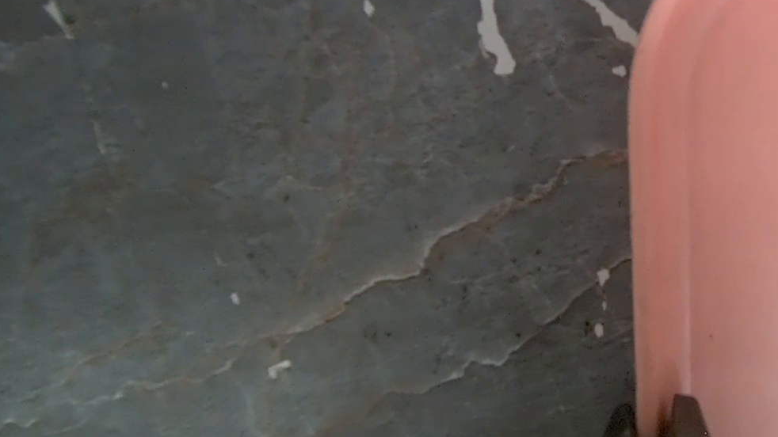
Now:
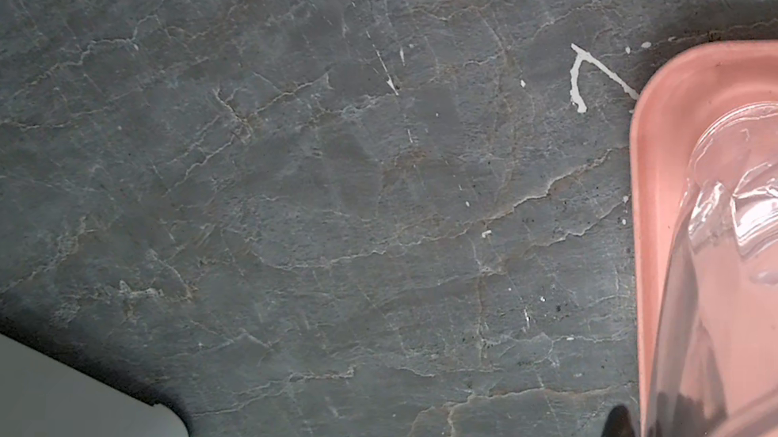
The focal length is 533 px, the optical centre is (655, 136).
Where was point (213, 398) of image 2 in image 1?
out of view
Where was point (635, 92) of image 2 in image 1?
[628, 25]
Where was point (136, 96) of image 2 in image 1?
out of view
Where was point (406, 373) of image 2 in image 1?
out of view
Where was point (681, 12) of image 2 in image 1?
out of view
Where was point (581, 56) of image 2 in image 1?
out of view
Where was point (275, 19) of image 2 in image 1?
out of view
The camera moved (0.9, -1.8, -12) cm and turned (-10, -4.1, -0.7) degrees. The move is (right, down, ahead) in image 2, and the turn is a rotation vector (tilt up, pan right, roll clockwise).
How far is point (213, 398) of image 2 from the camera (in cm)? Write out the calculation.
Same point in image 1: out of view, so can't triangulate
Estimated depth ≈ 26.6 cm
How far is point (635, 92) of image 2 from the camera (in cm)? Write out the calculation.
Same point in image 1: (628, 25)
Lens distortion: small
Corrected for the turn = (628, 25) rotated by (10, 4.1, 0.7) degrees = (668, -77)
Parallax in y = -77 - 92 = -169 px
Pixels from centre = -77 - 136 = -213 px
Depth = (focal length · move down - pixels from centre · move ahead) / parallax = (533 · (-1.8) - (-213) · (-12)) / (-169) = (-959.4 - 2556) / (-169) = -3515.4 / (-169) = 20.8 cm
